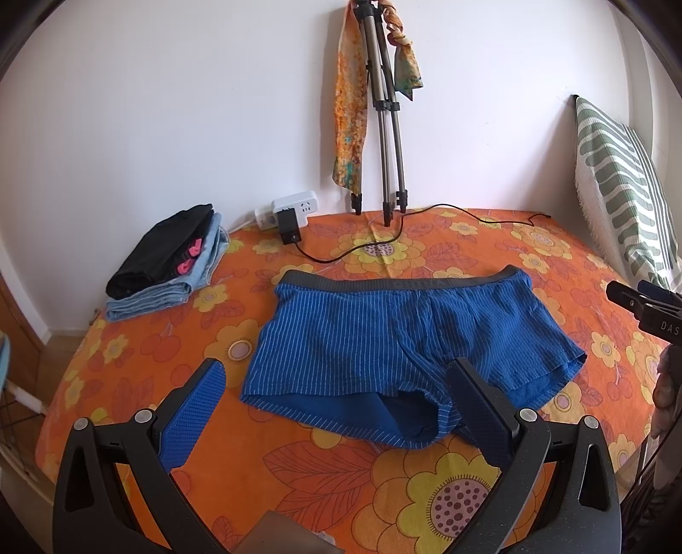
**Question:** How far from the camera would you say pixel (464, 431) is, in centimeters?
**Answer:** 18.7 centimeters.

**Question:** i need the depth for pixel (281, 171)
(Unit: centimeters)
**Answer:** 53.3 centimeters.

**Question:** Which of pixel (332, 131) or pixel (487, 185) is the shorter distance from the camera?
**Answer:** Pixel (332, 131).

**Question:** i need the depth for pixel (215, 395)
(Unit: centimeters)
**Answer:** 9.6 centimeters.

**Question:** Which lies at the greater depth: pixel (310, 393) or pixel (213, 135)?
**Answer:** Pixel (213, 135).

